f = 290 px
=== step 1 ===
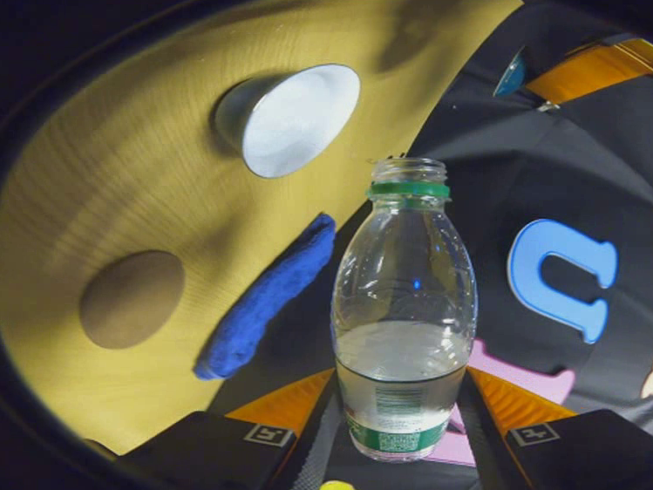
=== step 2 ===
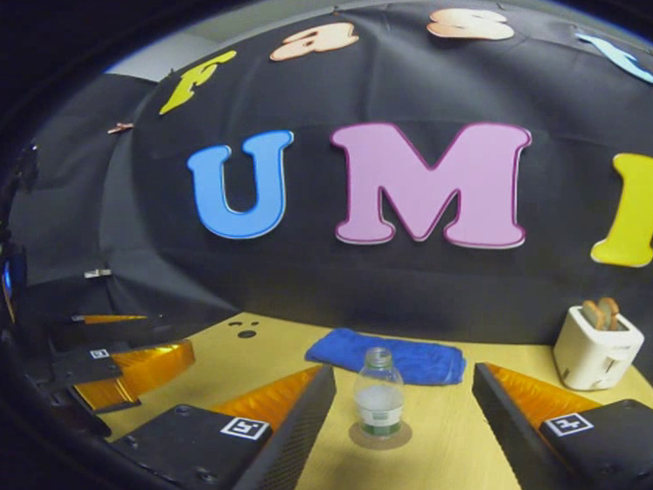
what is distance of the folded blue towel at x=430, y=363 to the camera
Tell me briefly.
Looks like 51.7 centimetres.
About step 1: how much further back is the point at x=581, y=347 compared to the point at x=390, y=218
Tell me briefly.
26.2 centimetres more distance.
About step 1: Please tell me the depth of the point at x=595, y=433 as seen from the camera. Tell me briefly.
Close to 3.4 centimetres.
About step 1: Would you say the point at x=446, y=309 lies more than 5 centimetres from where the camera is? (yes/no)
yes
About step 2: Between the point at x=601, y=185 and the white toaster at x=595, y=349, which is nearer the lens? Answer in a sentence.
Pretty sure it's the white toaster at x=595, y=349.
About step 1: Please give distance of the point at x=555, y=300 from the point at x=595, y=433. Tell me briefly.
Estimated: 50.8 centimetres.
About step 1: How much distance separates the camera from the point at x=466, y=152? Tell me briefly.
Depth: 45.1 centimetres.
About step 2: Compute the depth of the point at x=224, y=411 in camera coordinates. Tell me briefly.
Looks like 9.7 centimetres.
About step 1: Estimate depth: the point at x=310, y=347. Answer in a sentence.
It's roughly 49.2 centimetres from the lens.
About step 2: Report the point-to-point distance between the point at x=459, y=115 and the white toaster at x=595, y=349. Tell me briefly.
Somewhere around 58.8 centimetres.
